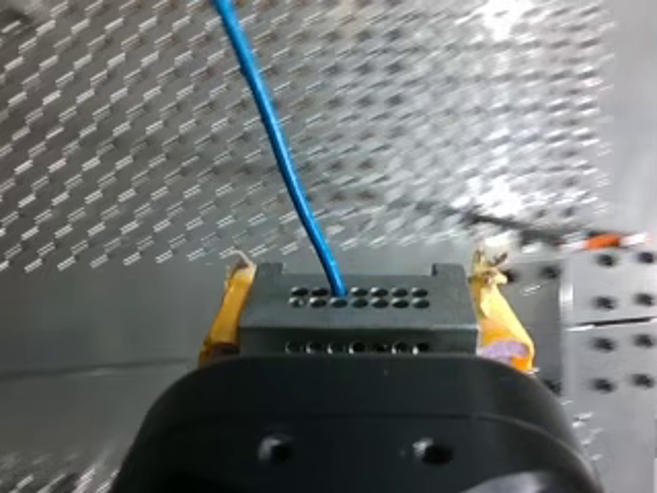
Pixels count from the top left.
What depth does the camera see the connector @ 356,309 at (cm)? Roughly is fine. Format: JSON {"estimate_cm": 11}
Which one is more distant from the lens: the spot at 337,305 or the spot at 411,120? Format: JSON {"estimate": "spot at 411,120"}
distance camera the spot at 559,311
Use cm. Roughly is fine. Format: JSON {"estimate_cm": 42}
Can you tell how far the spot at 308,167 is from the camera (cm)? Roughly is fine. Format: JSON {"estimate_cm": 40}
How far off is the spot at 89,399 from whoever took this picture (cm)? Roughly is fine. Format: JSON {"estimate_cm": 41}
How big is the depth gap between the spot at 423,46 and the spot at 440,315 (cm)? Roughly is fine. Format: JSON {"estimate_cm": 29}
